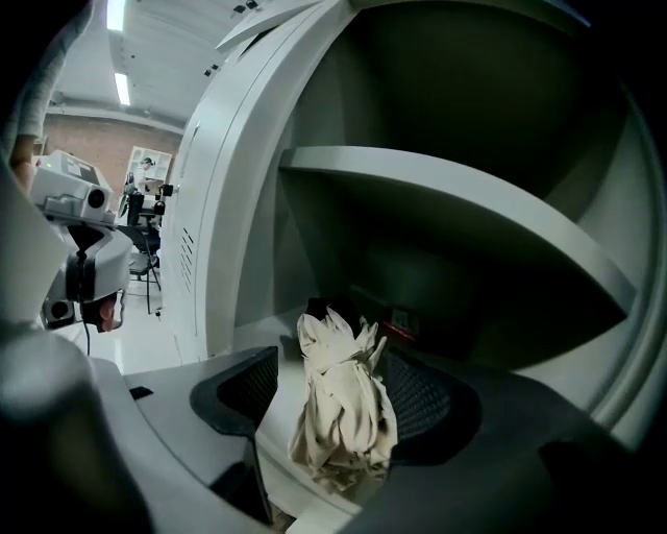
What is the depth value of the red label located at (401, 318), in m? 0.325 metres.
What is the depth value of the open locker located at (448, 188), in m? 0.071 metres.
What is the depth value of point (316, 125), in m? 0.145 metres.
What is the depth value of point (285, 310), in m? 0.246 metres.
What is the depth value of point (263, 262), in m? 0.176 metres.
What is the depth value of point (223, 213), in m? 0.093 metres.
Checking: how far is point (245, 306) from my camera right now, in m? 0.176 metres.
